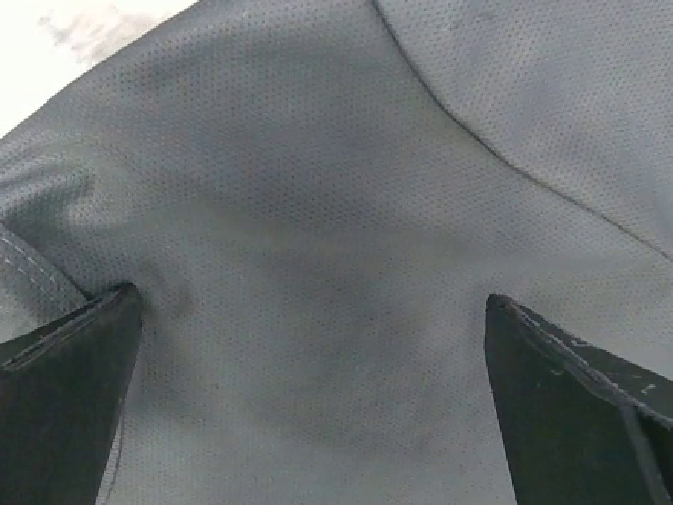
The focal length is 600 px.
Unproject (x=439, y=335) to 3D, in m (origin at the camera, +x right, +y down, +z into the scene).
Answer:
(0.031, 0.025, 0.180)

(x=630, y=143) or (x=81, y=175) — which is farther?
(x=630, y=143)

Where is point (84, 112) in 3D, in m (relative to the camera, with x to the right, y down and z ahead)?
(-0.058, -0.032, 0.135)

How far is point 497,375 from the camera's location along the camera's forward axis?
137 mm

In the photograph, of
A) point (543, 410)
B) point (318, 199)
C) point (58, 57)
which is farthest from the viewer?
point (318, 199)

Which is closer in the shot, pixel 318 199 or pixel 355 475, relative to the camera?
pixel 318 199

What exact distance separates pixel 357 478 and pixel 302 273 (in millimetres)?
75

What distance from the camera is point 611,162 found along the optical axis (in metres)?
0.166

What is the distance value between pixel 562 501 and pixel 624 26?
0.121m

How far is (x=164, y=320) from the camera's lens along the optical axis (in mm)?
164

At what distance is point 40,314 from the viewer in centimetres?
14.7

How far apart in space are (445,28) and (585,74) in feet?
0.140

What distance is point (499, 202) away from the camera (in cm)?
16.6

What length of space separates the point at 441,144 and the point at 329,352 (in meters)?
0.067

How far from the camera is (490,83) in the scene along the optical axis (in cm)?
15.1

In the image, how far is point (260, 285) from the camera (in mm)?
165

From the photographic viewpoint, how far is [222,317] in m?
0.167

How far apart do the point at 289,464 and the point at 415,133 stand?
10.9 centimetres

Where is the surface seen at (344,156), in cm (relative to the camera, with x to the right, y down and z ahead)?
(0.2, -2.5, 15.3)

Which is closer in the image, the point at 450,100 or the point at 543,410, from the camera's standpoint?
the point at 543,410

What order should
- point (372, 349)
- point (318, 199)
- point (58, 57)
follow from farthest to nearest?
point (372, 349), point (318, 199), point (58, 57)

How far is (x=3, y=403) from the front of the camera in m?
0.090

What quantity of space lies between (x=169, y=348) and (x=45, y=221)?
4.8cm
